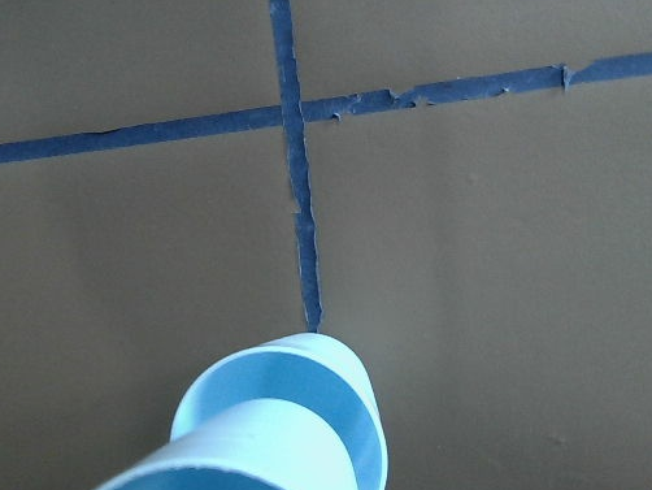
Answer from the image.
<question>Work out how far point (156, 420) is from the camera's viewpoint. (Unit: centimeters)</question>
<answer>About 29.9 cm.</answer>
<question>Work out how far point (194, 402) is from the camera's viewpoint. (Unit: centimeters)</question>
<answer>About 21.7 cm.</answer>
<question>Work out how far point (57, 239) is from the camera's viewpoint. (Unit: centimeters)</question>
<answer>About 30.2 cm.</answer>
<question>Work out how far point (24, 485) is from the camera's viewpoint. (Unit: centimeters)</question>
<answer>About 31.0 cm.</answer>
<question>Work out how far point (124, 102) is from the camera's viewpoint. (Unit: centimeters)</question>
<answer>About 29.5 cm.</answer>
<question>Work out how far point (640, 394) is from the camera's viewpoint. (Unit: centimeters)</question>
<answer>About 27.1 cm.</answer>
